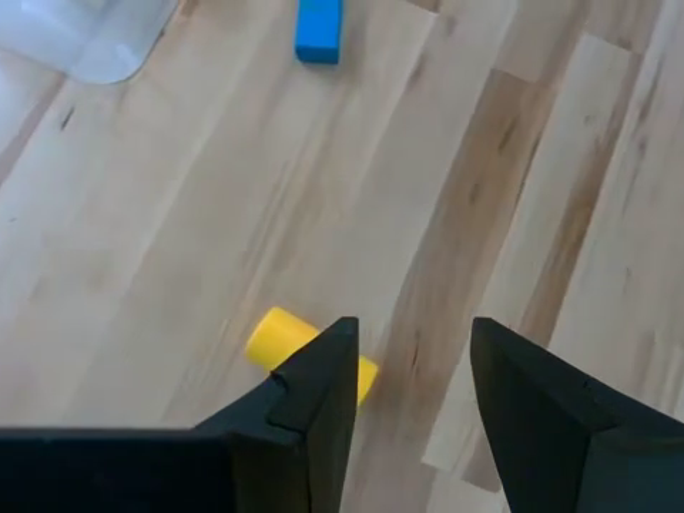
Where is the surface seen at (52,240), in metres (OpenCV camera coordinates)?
(-0.156, -0.009, 0.261)

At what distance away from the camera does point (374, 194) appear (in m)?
0.27

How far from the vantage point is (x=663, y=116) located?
273mm

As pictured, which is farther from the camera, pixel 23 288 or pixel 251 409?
pixel 23 288

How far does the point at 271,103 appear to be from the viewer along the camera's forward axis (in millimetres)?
275

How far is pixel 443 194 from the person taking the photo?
0.868 ft

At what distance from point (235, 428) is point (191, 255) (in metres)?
0.21

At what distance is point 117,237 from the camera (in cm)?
26.1

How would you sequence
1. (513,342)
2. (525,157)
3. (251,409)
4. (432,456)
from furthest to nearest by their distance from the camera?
(525,157) → (432,456) → (513,342) → (251,409)

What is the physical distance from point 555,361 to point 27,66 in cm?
32.3

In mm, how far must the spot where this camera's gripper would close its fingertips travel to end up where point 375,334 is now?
144

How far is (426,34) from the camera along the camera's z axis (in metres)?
0.28

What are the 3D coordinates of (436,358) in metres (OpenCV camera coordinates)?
(0.052, 0.056, 0.248)

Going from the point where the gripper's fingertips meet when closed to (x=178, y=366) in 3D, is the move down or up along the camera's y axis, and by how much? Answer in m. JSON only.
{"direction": "down", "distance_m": 0.038}

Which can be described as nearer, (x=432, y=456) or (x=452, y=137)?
(x=432, y=456)

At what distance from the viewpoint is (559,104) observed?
0.27 meters

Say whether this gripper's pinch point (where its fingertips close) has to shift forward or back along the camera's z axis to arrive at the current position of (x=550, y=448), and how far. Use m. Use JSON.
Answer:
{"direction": "back", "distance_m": 0.041}

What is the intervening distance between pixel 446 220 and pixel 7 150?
0.25m

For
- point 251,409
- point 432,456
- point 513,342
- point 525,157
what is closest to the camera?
point 251,409

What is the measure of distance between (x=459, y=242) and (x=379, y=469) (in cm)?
13.0

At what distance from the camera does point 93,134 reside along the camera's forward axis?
272mm

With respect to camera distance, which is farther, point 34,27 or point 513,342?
point 34,27

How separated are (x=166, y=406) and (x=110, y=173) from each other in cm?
13.2

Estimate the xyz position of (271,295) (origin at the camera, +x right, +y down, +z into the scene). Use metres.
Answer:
(-0.038, 0.021, 0.255)

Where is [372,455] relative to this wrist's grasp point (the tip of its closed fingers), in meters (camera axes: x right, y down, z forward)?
(-0.003, 0.084, 0.131)

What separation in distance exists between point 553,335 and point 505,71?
16.3cm

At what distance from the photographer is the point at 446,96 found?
27.6 centimetres
